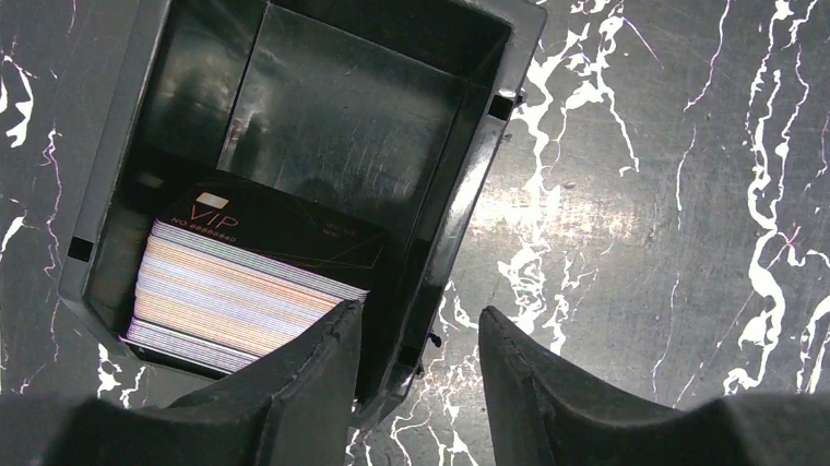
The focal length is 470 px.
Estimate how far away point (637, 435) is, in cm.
4.4
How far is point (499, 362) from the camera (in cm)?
10.7
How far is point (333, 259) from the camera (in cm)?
19.3
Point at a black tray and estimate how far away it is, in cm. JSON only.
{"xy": [332, 93], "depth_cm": 22.1}
